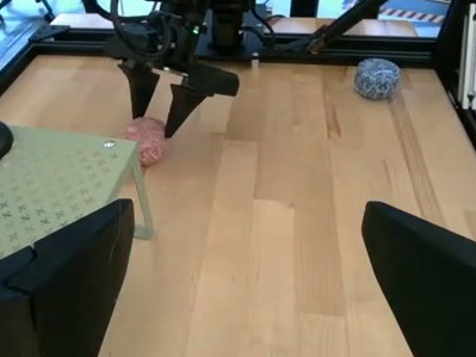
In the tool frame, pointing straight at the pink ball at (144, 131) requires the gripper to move down.
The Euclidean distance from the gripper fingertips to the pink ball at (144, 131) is 40.7cm.
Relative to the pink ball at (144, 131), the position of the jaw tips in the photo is lower.
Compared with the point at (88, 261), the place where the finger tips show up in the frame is higher.
